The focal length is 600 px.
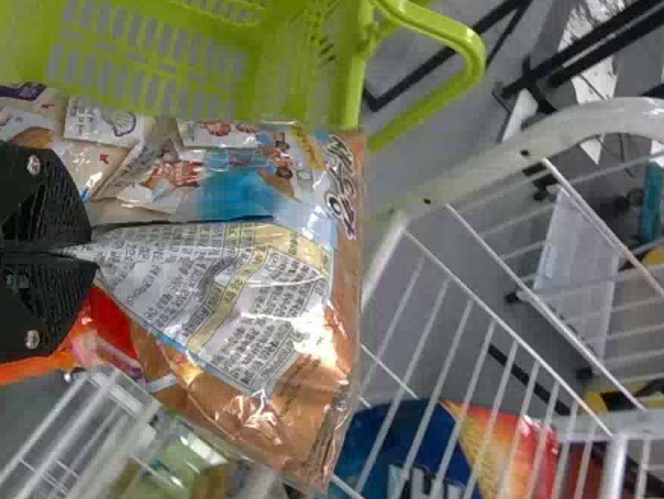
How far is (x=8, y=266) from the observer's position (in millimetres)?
131

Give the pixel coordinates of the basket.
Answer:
(166, 25)

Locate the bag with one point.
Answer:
(240, 282)

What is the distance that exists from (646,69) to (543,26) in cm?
91.1

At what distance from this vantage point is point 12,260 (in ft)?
0.438

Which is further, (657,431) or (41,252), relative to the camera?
(657,431)

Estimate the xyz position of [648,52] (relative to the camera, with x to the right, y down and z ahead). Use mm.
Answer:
(1712, -1076, 3345)

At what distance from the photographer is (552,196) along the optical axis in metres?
2.241

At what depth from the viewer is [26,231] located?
0.463ft

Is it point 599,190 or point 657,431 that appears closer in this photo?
point 657,431

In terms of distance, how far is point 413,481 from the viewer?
40.9 centimetres

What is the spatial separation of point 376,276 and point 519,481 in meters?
0.178

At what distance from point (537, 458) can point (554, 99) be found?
2320mm

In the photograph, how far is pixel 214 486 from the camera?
0.515 metres

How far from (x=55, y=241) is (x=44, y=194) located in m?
0.013

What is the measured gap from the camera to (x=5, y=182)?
12.9cm

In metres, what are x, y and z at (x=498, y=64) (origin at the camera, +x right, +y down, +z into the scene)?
(0.648, -0.730, 2.391)

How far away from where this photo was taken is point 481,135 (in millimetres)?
2186

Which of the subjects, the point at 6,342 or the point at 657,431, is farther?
the point at 657,431
